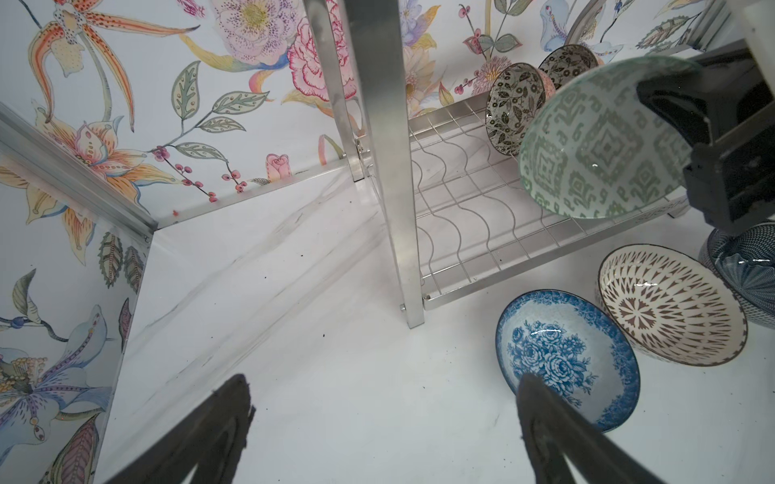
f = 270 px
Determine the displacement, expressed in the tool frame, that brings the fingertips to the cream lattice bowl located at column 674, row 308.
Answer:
right 31.4 cm, then down 10.8 cm, then forward 16.1 cm
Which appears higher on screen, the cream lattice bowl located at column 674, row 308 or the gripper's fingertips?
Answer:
the cream lattice bowl located at column 674, row 308
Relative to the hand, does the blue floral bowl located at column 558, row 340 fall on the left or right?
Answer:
right
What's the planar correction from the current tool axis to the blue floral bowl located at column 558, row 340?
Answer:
right 19.3 cm, then down 14.1 cm
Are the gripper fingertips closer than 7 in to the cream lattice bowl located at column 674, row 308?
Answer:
no
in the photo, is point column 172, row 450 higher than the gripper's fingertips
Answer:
no
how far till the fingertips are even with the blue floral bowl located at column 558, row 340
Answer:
15.3 cm
